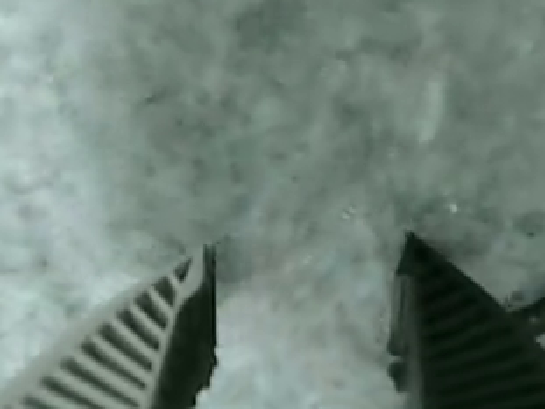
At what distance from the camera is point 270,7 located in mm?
105

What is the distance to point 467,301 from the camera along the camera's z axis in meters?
0.11

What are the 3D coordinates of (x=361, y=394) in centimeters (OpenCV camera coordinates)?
(1.6, 3.3, 14.2)

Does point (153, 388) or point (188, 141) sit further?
point (188, 141)

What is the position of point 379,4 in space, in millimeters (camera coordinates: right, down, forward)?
(14, -27, 104)

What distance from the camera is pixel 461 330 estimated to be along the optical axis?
103 millimetres

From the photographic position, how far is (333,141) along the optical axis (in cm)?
11.5

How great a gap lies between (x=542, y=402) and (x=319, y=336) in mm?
50

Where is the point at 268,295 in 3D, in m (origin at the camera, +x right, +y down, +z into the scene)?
(-0.001, 0.015, 0.131)

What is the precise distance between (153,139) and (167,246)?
0.02 metres

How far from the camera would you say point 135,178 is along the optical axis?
0.12 metres

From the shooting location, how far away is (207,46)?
0.11 meters

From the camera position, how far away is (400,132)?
0.12 metres

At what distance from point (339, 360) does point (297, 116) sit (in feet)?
0.15

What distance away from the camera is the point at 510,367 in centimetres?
9.6

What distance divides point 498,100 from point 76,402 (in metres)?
0.07

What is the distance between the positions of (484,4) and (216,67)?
0.04 meters

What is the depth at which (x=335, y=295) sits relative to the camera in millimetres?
131

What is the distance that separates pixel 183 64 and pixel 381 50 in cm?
2.7
